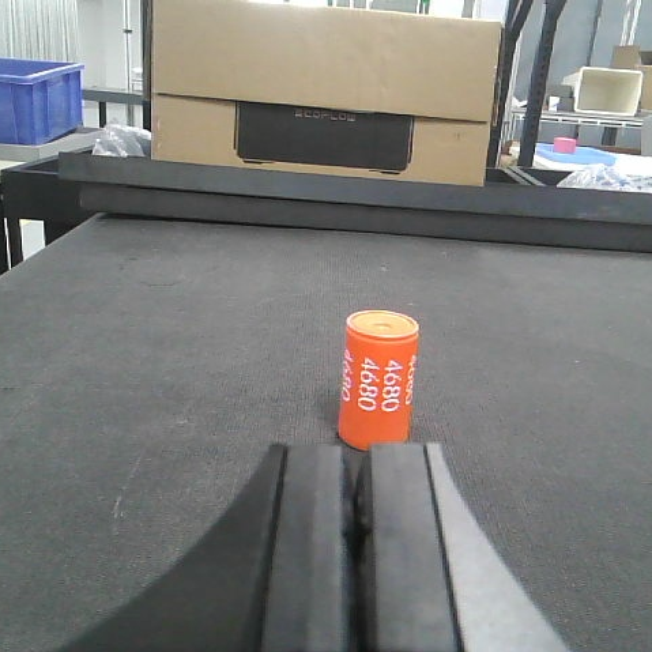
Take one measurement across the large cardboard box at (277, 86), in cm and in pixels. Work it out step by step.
Actual size ≈ 45.6 cm
Edge pixels: (151, 76), (493, 104)
Size in the image = √((493 − 151)² + (104 − 76)²) = 343 px
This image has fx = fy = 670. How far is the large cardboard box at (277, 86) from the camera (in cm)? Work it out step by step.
Depth = focal length × actual size ÷ size in the image = 670 × 45.6 ÷ 343 = 89.1 cm
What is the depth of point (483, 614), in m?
0.073
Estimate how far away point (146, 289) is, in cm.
67.3
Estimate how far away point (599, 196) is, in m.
0.924
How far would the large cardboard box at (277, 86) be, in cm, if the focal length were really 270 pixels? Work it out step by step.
Depth = focal length × actual size ÷ size in the image = 270 × 45.6 ÷ 343 = 35.9 cm
